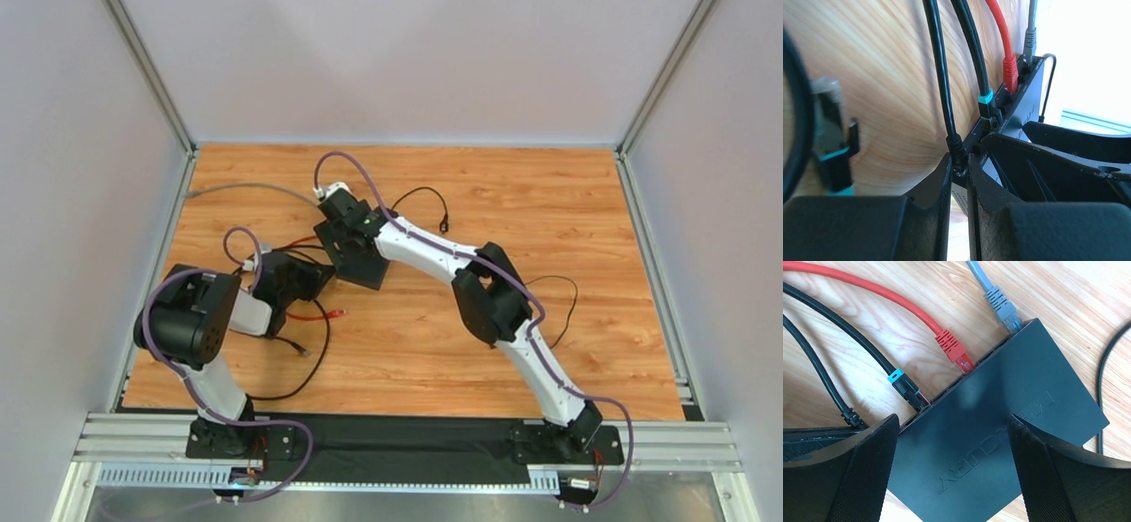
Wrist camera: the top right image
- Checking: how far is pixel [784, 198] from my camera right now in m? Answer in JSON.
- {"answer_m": 0.069}
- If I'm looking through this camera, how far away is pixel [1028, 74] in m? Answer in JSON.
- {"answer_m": 0.203}
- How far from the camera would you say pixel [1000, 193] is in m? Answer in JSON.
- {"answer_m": 0.083}
